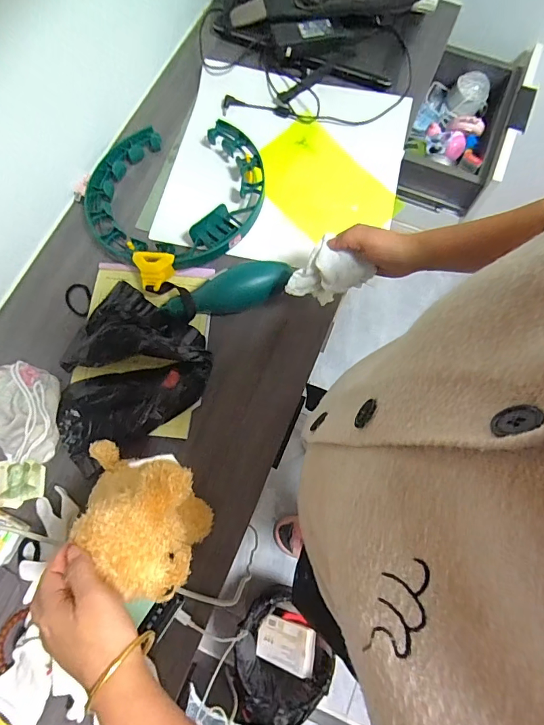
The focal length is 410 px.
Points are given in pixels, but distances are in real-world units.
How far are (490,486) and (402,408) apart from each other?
0.066 meters

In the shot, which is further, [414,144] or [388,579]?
[414,144]

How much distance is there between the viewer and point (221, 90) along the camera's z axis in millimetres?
834

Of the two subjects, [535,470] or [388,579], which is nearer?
[535,470]

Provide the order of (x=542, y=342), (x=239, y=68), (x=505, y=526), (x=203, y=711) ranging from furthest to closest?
(x=203, y=711) > (x=239, y=68) > (x=542, y=342) > (x=505, y=526)

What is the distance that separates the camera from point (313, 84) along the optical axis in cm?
82.0

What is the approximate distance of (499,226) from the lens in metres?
0.447

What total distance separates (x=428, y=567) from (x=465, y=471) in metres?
0.047

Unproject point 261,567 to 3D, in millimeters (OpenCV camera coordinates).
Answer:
(-33, 653, 1289)

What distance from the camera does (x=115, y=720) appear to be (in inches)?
10.83

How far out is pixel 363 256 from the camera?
1.678 ft

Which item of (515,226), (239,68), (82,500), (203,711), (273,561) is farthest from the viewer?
(273,561)

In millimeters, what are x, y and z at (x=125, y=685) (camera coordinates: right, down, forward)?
(-103, 228, 286)

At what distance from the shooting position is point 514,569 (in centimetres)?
14.9

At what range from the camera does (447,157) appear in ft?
2.809

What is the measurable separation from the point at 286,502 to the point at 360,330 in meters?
0.655

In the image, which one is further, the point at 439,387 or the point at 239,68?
the point at 239,68

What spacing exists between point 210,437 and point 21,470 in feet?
0.889

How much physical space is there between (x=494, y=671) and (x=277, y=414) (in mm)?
488

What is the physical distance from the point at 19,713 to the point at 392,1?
51.20 inches

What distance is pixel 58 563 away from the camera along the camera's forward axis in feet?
1.187

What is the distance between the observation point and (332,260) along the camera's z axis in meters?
0.521

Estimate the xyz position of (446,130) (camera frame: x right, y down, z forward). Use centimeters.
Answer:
(38.7, -51.5, 90.2)
